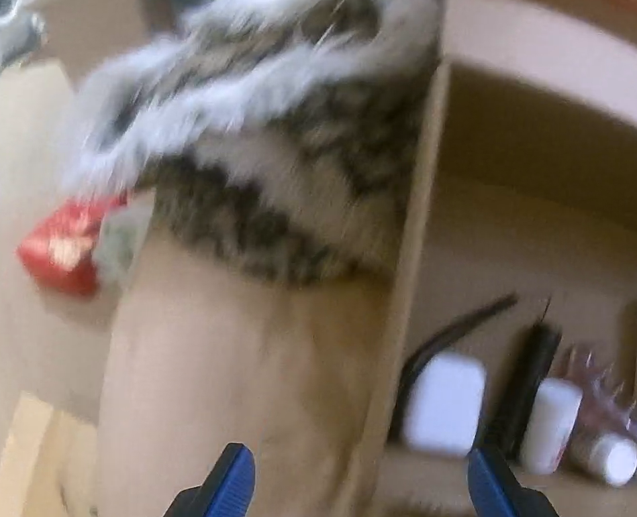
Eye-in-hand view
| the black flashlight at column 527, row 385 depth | 20 centimeters. |
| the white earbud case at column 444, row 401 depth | 20 centimeters. |
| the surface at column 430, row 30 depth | 21 centimeters. |
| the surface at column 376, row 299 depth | 26 centimeters. |
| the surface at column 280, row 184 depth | 24 centimeters. |
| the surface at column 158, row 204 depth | 28 centimeters. |
